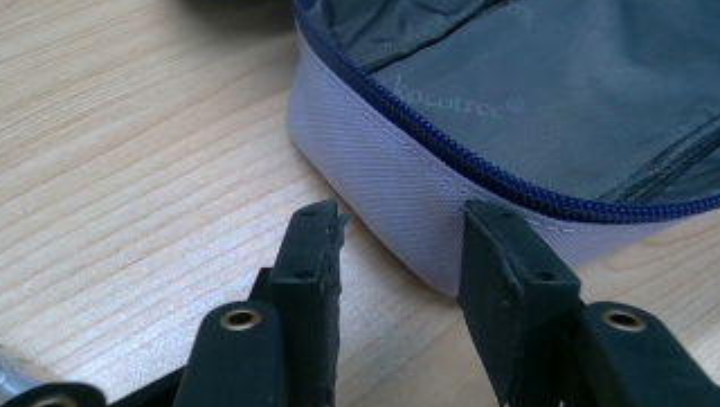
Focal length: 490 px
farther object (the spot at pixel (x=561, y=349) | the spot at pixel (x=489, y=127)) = the spot at pixel (x=489, y=127)
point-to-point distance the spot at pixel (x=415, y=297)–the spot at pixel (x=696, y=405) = 8 centimeters
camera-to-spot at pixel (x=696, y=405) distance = 5 centimeters
